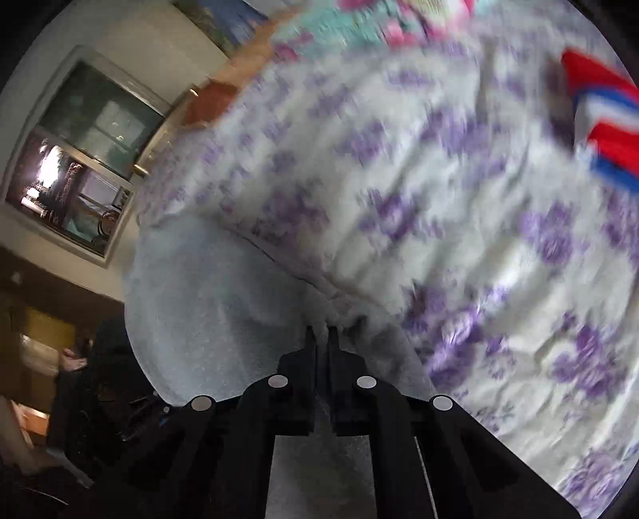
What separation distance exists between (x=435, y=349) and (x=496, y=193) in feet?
0.324

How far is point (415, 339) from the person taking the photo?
4.54 inches

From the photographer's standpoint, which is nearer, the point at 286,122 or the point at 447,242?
the point at 447,242

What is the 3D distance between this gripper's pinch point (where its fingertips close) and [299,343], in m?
0.014

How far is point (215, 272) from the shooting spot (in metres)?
0.159

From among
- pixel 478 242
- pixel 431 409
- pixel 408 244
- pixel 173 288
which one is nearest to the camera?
pixel 431 409

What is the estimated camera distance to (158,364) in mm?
147

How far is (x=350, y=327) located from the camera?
12.4 centimetres

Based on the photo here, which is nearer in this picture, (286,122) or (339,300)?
(339,300)

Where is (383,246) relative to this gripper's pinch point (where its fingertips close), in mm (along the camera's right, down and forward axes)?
(37, -51, 15)

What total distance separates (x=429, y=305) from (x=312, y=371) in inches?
2.80

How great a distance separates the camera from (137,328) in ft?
0.531

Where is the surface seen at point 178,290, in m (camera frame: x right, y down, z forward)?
(-0.107, 0.015, 0.162)

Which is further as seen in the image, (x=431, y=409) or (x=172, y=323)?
(x=172, y=323)

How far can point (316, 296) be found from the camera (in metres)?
0.136

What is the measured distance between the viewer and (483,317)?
10.1cm

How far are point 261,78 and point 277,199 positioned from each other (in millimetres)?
418

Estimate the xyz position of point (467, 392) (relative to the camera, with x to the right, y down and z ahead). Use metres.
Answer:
(0.070, 0.058, 0.091)

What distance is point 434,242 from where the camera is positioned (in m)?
0.129

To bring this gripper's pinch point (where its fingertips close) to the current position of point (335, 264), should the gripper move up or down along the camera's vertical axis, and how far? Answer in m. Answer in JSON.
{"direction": "up", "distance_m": 0.040}

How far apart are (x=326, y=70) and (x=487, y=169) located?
0.916 feet

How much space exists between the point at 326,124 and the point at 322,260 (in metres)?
0.142

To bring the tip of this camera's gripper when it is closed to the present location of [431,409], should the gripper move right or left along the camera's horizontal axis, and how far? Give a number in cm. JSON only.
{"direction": "right", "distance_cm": 3.3}

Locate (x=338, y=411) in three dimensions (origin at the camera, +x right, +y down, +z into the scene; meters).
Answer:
(0.006, 0.044, 0.067)

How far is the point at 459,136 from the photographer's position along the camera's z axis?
0.137 metres

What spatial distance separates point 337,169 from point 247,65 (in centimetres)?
54.1

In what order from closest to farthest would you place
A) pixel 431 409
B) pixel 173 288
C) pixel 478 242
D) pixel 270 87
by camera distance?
pixel 431 409 → pixel 478 242 → pixel 173 288 → pixel 270 87
